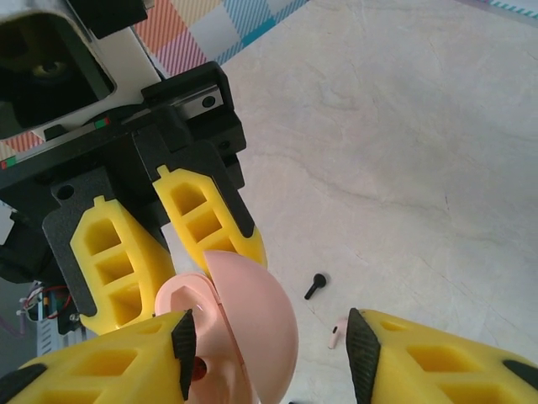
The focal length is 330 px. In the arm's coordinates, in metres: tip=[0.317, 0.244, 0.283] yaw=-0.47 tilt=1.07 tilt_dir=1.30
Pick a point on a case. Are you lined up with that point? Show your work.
Case: at (252, 328)
Where the gripper would land if lowered straight down: (270, 327)
Error right in the picture ~ -0.003 m
Error up in the picture ~ -0.001 m
Picture right, in the arm's axes = (cos(yaw), sin(yaw)) = (cos(-0.47), sin(-0.47)) = (0.892, -0.453)
Picture up, in the arm's axes = (-sin(yaw), cos(yaw)) = (0.453, 0.892)
Move = error right * picture right + error up * picture up = -0.003 * (0.892, -0.453) + (-0.001) * (0.453, 0.892) = (-0.003, 0.000) m
New position = tip + move = (0.317, 0.244) + (-0.003, 0.000) = (0.314, 0.244) m
Distance to move = sqrt((-0.003)**2 + 0.000**2) = 0.003 m
Lined up (within 0.02 m)? 0.003 < 0.02, so yes
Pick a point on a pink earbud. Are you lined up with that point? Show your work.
Pink earbud: at (336, 333)
Where the gripper would land if lowered straight down: (270, 327)
Error right in the picture ~ -0.024 m (measured parallel to the ground, though from here the point appears right of the landing spot)
Error up in the picture ~ 0.050 m
Picture right, in the arm's axes = (cos(yaw), sin(yaw)) = (cos(-0.47), sin(-0.47)) = (0.892, -0.453)
Picture up, in the arm's axes = (-sin(yaw), cos(yaw)) = (0.453, 0.892)
Move = error right * picture right + error up * picture up = -0.024 * (0.892, -0.453) + 0.050 * (0.453, 0.892) = (0.001, 0.055) m
New position = tip + move = (0.317, 0.244) + (0.001, 0.055) = (0.318, 0.299) m
Distance to move = sqrt(0.001**2 + 0.055**2) = 0.055 m
Lined up (within 0.02 m)? 0.055 >= 0.02, so no
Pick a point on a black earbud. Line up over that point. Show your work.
Black earbud: at (315, 286)
Where the gripper would land if lowered straight down: (270, 327)
Error right in the picture ~ -0.041 m (measured parallel to the ground, though from here the point appears right of the landing spot)
Error up in the picture ~ 0.100 m
Picture right, in the arm's axes = (cos(yaw), sin(yaw)) = (cos(-0.47), sin(-0.47)) = (0.892, -0.453)
Picture up, in the arm's axes = (-sin(yaw), cos(yaw)) = (0.453, 0.892)
Move = error right * picture right + error up * picture up = -0.041 * (0.892, -0.453) + 0.100 * (0.453, 0.892) = (0.009, 0.108) m
New position = tip + move = (0.317, 0.244) + (0.009, 0.108) = (0.326, 0.352) m
Distance to move = sqrt(0.009**2 + 0.108**2) = 0.108 m
Already lined up (within 0.02 m)? 0.108 >= 0.02, so no
